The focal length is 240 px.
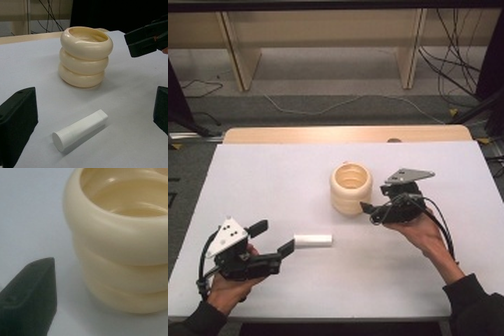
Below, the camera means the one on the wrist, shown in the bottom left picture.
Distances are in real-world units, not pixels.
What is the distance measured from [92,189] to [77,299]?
94 mm

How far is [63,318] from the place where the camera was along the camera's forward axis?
0.661 feet

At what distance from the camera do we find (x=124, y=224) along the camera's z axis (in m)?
0.124

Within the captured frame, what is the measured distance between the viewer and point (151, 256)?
0.130 m

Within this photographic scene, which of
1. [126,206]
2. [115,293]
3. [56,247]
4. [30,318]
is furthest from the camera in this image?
[56,247]

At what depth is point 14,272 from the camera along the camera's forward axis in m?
0.240

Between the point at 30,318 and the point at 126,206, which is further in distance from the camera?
the point at 126,206

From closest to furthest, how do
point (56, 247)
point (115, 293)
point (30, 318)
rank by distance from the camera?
1. point (30, 318)
2. point (115, 293)
3. point (56, 247)

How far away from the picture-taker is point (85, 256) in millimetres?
168

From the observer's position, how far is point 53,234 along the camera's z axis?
26.6cm

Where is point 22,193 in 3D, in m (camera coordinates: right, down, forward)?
(-0.078, -0.075, 0.320)

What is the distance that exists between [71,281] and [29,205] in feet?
0.419

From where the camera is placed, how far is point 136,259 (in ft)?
0.440

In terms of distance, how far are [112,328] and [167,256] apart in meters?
0.087

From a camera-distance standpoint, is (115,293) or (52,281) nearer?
(52,281)

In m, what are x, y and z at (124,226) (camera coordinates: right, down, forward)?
(0.022, -0.013, 0.124)

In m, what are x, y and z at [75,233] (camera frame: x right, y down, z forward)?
(-0.005, -0.012, 0.154)

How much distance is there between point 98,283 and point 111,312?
0.031m

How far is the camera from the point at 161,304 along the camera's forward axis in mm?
178

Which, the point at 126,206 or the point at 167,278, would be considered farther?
the point at 126,206

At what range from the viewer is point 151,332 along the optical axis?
182mm
